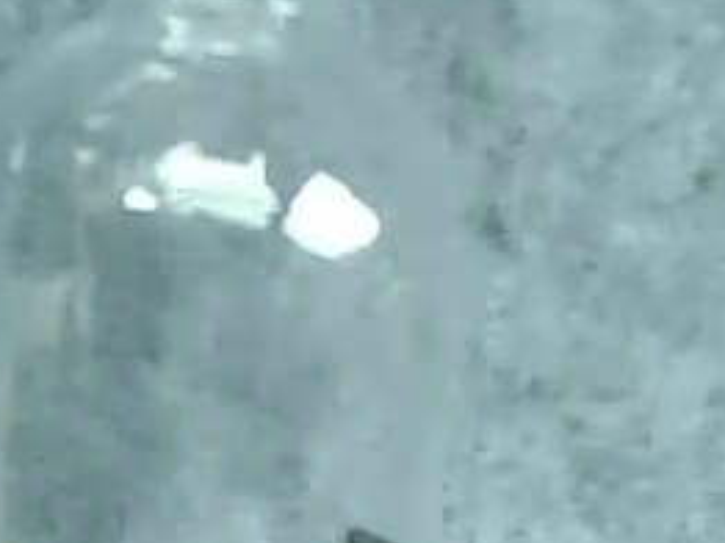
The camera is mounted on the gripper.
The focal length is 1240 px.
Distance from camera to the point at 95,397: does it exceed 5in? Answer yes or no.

no

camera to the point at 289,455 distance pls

approximately 4.5in

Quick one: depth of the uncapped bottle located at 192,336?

approximately 4.3in

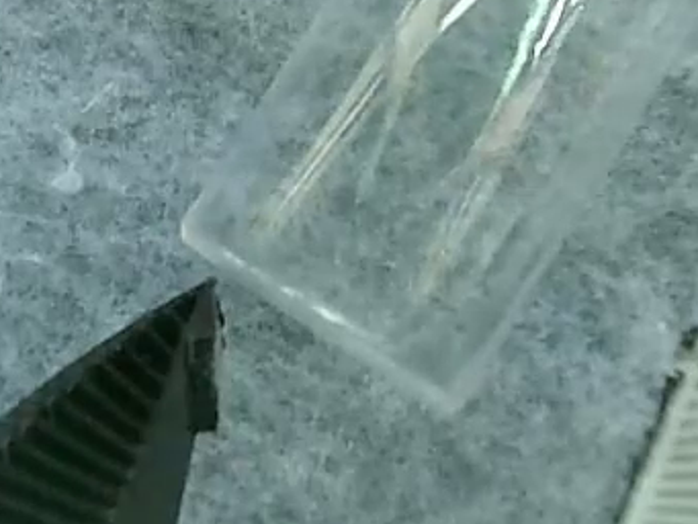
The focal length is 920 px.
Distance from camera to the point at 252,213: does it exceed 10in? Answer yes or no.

no

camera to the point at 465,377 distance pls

approximately 5.5in

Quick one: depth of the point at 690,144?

approximately 5.6in

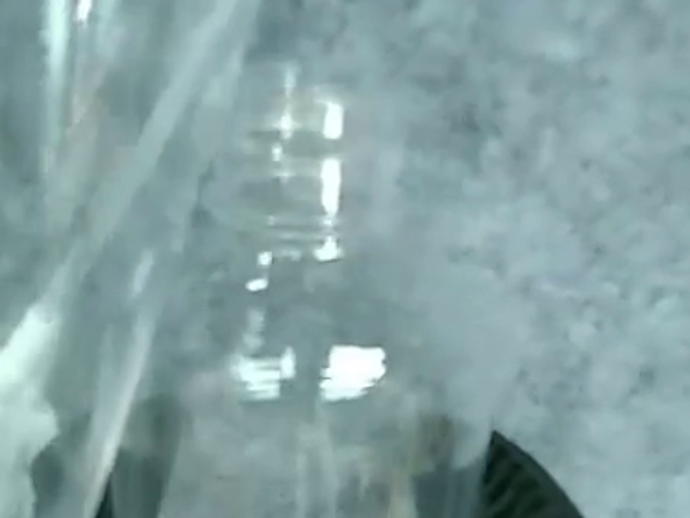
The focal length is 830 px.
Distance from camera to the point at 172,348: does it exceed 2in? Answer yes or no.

yes

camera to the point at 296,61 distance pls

approximately 4.4in

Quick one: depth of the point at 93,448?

approximately 4.8in

